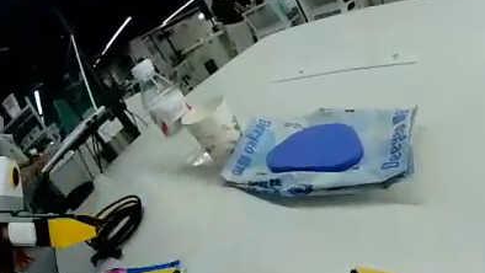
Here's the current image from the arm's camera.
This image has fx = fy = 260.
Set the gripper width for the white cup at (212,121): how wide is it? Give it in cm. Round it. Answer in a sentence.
The estimated width of the white cup at (212,121) is 5 centimetres.
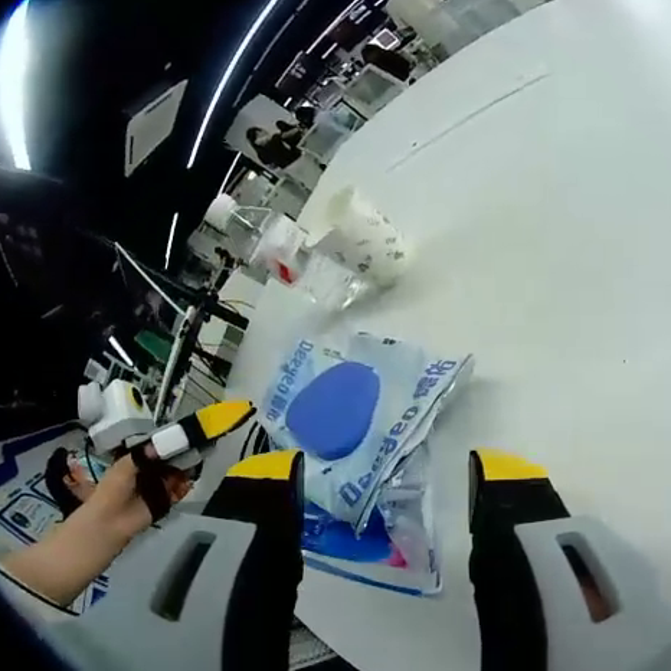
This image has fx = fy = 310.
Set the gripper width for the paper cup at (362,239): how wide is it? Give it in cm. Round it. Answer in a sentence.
The estimated width of the paper cup at (362,239) is 5 centimetres.
